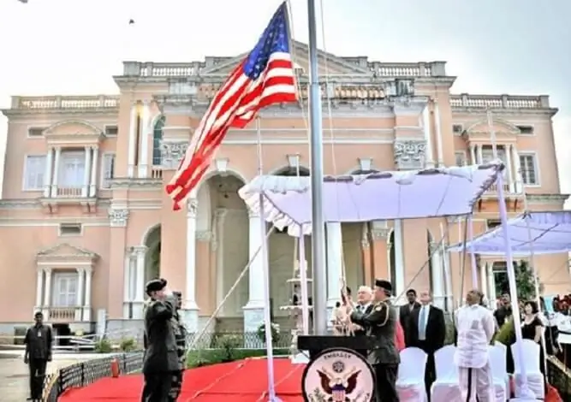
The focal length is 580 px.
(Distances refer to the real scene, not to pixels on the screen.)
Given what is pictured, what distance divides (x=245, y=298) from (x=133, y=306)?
6154mm

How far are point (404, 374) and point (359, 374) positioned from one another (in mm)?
2385

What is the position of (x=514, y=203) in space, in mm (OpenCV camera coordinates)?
(11860, 155, 30203)

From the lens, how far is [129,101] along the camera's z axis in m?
30.0

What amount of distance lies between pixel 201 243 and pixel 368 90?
8196mm

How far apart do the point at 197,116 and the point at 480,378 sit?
1531 cm

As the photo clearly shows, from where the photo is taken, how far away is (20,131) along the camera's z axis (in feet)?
104

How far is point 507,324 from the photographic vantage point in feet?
30.1

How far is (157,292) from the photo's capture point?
21.8 feet

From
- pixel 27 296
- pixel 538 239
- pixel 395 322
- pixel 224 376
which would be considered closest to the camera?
pixel 395 322

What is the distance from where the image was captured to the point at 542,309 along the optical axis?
12133 millimetres

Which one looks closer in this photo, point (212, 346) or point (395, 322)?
point (395, 322)

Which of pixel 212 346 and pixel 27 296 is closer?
pixel 212 346

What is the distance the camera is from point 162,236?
19.7 m

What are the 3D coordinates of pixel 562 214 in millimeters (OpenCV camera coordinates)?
(4488, 215, 9453)

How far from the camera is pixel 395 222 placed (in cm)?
2003

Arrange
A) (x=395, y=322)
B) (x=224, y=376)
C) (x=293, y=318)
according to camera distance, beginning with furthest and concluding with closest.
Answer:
(x=293, y=318)
(x=224, y=376)
(x=395, y=322)

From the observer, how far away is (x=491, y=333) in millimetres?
7262

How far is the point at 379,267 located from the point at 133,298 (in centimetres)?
1211

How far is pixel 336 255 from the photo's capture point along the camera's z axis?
1928cm

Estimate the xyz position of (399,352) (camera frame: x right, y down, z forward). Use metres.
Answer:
(1.40, 1.87, 7.20)

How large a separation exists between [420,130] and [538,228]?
30.0 ft

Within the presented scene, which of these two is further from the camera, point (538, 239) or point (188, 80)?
point (188, 80)
